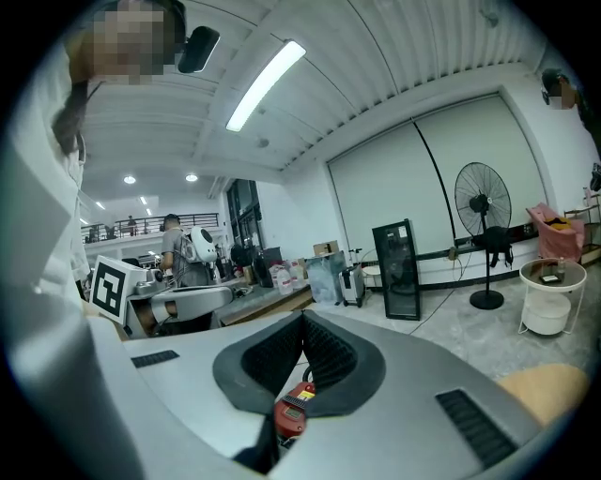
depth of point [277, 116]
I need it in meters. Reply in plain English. The depth is 1.75 m.
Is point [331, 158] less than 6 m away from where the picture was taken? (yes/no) yes
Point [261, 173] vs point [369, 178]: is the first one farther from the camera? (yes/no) yes
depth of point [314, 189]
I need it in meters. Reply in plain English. Around 2.92 m.
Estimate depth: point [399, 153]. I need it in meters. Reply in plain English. 1.88 m from the camera.
